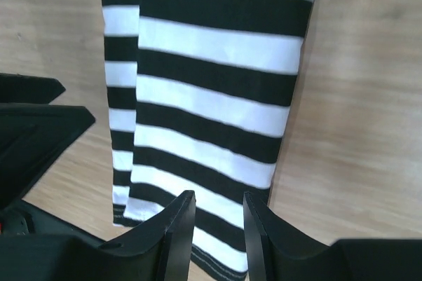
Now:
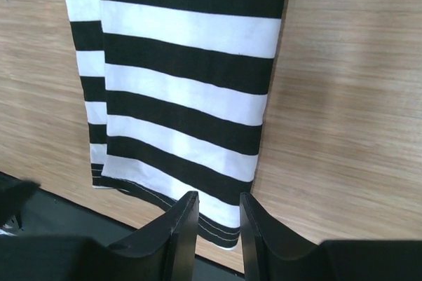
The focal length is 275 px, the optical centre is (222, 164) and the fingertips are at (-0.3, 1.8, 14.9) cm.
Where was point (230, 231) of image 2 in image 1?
[238, 274]
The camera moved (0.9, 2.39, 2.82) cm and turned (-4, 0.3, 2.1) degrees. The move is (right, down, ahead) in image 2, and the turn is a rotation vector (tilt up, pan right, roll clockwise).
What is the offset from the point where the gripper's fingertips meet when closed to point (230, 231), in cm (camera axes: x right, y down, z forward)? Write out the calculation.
In image 1: (238, 274)
Lens distortion: small
Without the rotation = (238, 274) rotated by (4, -0.3, -2.1) degrees = (240, 252)
Shift in y = 252 − 231 = 21 px
Pixels from centre = 252 − 164 = 88 px
Depth = (focal length × move down − pixels from centre × move ahead) ÷ shift = (275 × 2.39 − 88 × 2.82) ÷ 21 = (657.25 − 248.16) ÷ 21 = 409.09 ÷ 21 = 19.5 cm
Right of the camera = (x − centre x) × depth ÷ focal length = (230 − 222) × 19.5 ÷ 275 = 0.6 cm
Down from the camera = (y − centre y) × depth ÷ focal length = (231 − 164) × 19.5 ÷ 275 = 4.8 cm
From the fingertips = (right, down, depth) − fingertips = (0.6, 4.8, 19.5) − (-0.3, 1.8, 14.9) = (0.9, 3.0, 4.6) cm
Between the fingers? no
